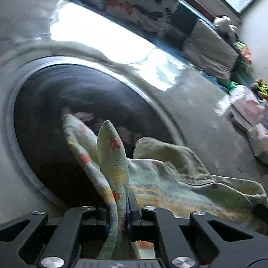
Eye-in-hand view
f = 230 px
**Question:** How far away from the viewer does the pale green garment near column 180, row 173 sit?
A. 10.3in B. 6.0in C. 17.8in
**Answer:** A.

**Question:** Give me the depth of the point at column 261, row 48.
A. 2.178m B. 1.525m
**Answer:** A.

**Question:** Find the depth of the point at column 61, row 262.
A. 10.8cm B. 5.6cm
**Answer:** B.

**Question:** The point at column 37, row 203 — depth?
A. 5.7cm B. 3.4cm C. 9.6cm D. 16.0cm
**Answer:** D.

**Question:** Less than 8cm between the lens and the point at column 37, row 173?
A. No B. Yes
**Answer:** A.

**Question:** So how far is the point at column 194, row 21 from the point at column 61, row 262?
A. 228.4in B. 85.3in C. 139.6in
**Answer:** B.

